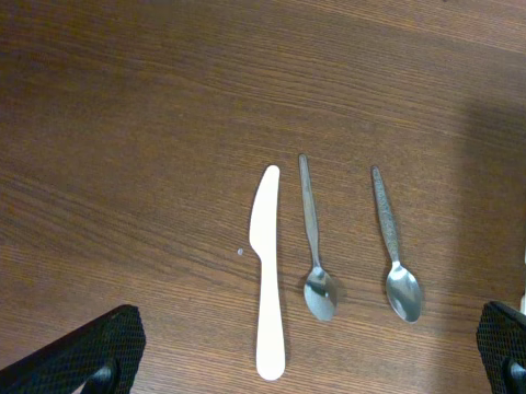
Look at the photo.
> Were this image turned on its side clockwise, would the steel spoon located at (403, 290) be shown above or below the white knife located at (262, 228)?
below
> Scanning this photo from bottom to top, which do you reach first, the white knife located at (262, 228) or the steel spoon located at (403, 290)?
the steel spoon
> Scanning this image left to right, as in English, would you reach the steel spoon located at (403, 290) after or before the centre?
after
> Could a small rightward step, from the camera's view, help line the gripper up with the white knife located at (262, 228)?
no
